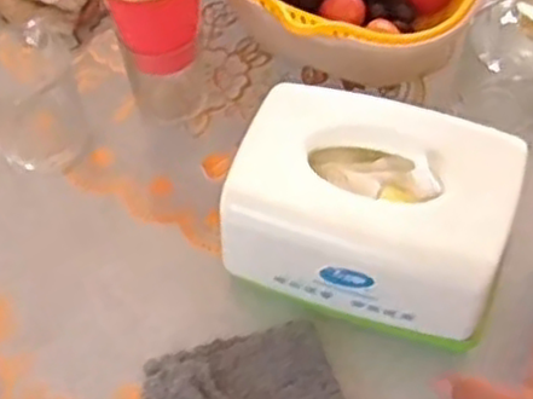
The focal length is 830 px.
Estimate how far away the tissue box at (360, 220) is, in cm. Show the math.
Opposite edges: (226, 172), (505, 251)
Real span ≈ 18.6 cm
Span in the image = √((505 − 226)² + (251 − 172)²) = 290 px
Depth = focal length × real span ÷ span in the image = 830 × 18.6 ÷ 290 = 53.2 cm
